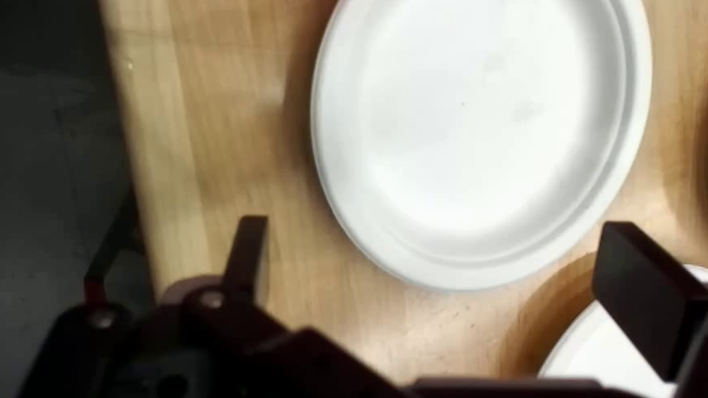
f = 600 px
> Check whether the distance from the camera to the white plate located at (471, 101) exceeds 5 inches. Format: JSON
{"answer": true}
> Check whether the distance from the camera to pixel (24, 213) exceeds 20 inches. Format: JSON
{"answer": true}
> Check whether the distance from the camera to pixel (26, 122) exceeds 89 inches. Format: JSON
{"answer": false}
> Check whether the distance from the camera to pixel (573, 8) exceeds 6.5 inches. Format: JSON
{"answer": true}
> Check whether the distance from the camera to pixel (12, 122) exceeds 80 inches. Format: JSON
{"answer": false}
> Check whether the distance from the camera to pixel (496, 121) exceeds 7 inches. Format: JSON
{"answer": true}
